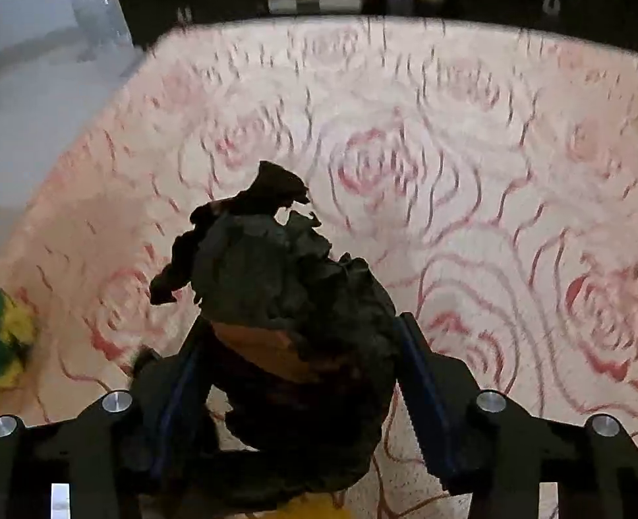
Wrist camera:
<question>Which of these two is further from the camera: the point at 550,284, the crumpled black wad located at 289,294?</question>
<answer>the point at 550,284</answer>
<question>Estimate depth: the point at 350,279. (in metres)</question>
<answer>0.104 metres</answer>
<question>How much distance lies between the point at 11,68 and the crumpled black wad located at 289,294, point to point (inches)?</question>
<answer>99.1 inches</answer>
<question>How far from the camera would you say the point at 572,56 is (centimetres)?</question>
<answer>32.7 centimetres</answer>
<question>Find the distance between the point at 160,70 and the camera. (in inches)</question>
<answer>14.4 inches</answer>
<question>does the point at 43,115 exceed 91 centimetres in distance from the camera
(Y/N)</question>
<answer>Y</answer>
